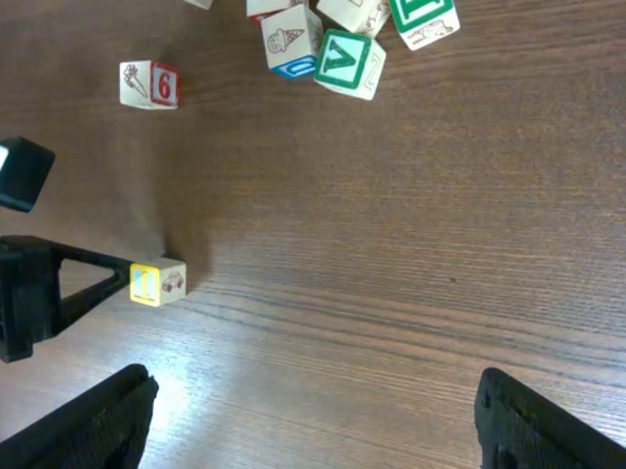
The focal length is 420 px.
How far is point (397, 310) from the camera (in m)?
0.276
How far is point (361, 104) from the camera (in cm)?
27.2
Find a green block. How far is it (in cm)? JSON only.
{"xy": [346, 46], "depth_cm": 24.1}
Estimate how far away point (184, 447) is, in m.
0.368
